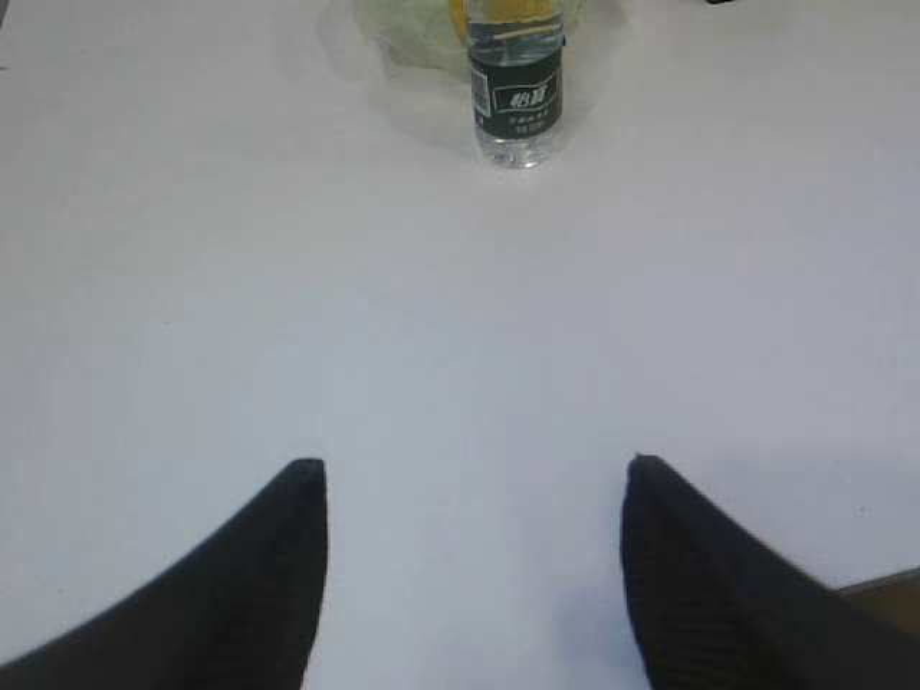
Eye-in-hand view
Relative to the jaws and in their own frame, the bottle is 2.5 centimetres right, 8.0 centimetres up and 33.6 centimetres forward.
